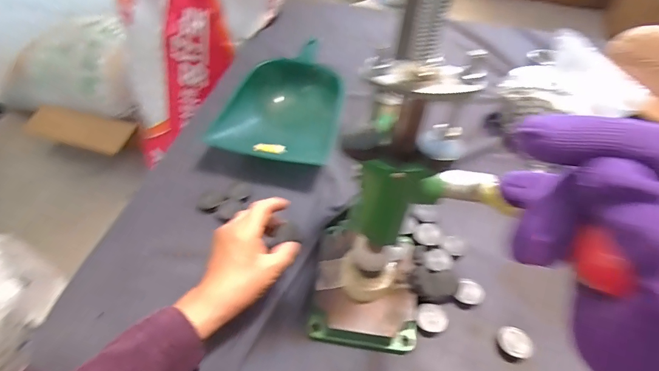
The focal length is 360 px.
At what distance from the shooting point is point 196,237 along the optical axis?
1.612ft

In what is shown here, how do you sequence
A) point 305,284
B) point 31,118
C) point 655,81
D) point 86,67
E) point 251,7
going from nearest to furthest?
point 305,284 < point 655,81 < point 251,7 < point 86,67 < point 31,118

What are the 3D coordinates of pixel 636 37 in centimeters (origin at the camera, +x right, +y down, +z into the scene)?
(54.8, -26.4, 64.0)

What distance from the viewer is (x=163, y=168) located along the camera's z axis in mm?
512

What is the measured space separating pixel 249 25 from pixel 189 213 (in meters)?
0.579

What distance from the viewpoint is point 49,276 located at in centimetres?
59.9

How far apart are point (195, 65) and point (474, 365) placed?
0.803 m

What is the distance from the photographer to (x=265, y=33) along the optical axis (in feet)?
2.810

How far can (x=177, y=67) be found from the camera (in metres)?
0.852

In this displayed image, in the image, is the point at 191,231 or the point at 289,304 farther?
the point at 191,231

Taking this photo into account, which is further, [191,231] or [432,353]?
[191,231]

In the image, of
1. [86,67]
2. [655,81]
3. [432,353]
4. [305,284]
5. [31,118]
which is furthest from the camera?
[31,118]

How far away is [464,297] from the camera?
1.427 feet

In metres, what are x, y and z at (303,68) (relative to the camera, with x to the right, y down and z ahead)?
(-0.045, -0.207, 0.643)

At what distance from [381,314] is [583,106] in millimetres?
475

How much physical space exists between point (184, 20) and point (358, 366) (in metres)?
0.771

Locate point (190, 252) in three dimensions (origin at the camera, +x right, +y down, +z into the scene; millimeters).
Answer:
(-182, 88, 481)

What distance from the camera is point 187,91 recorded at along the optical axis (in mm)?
905

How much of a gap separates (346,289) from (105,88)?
1.153m

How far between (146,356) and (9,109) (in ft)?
5.066

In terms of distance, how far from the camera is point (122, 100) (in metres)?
1.249

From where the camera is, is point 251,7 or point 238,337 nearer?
point 238,337

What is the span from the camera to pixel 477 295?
434 mm
